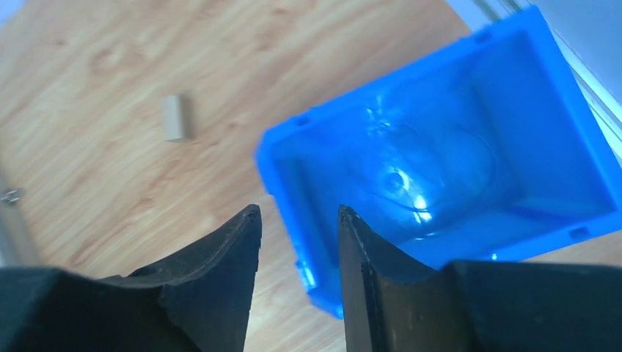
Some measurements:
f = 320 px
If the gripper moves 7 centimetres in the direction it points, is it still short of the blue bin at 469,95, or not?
yes

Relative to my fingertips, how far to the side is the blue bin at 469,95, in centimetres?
right: 16.4 centimetres

